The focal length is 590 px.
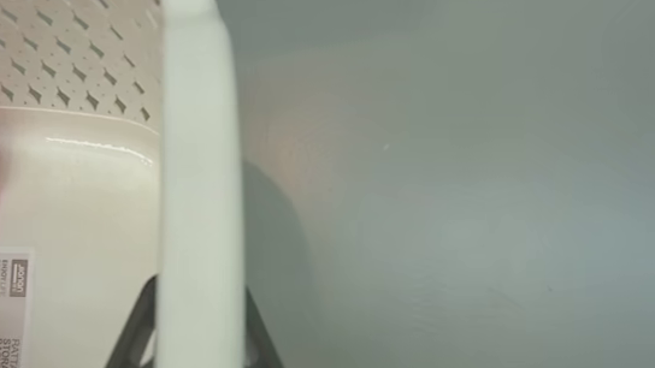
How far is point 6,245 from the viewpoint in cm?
20.3

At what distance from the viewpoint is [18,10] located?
17.0 centimetres

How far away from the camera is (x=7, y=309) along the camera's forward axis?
19.6cm

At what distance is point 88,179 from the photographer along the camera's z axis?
0.688 feet

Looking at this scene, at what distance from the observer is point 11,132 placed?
0.21 m

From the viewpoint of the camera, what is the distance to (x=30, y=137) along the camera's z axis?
208 millimetres

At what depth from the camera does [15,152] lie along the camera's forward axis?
20.8cm
